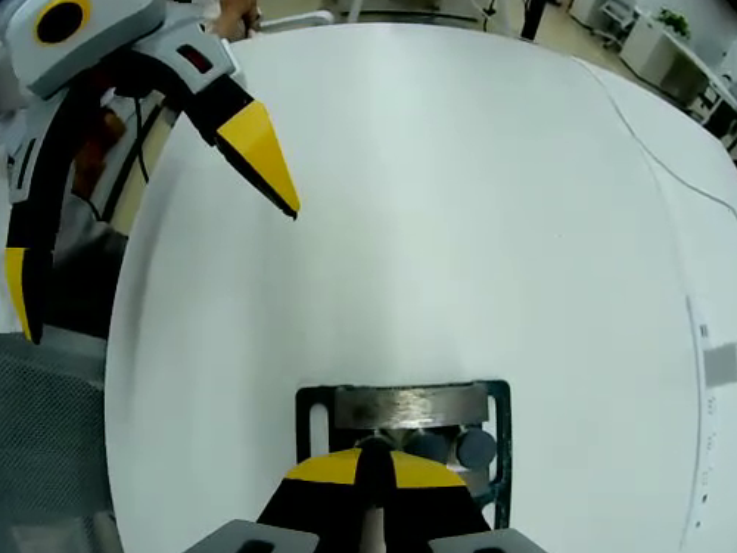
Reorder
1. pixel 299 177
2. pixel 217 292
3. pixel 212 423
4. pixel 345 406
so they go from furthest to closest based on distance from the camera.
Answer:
pixel 299 177
pixel 217 292
pixel 212 423
pixel 345 406

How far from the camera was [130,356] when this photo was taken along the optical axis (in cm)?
19.4

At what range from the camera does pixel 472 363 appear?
0.191 m

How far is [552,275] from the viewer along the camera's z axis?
0.213m

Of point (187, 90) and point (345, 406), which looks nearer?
point (187, 90)

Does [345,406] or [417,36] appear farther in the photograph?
[417,36]

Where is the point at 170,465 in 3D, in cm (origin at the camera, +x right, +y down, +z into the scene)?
(-14.7, 13.4, 16.4)

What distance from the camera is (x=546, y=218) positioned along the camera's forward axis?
232 mm

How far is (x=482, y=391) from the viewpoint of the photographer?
0.474 ft

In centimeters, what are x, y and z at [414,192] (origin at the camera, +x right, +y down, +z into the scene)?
(3.6, -6.7, 24.0)

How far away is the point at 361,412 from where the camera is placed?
0.141m

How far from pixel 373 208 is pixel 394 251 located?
0.039 m

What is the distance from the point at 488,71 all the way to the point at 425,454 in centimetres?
41.2

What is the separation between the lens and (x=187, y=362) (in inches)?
7.60

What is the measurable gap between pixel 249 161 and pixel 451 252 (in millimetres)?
155

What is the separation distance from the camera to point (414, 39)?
34.5 cm

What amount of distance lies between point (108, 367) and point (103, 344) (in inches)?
1.01

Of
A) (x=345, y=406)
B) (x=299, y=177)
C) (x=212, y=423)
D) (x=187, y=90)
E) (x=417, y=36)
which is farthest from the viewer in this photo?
(x=417, y=36)

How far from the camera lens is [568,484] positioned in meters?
0.155

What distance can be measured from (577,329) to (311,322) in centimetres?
19.6

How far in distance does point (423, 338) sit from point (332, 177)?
0.477ft

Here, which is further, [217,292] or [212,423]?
[217,292]

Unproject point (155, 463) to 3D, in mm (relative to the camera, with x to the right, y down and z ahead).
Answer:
(-162, 137, 164)
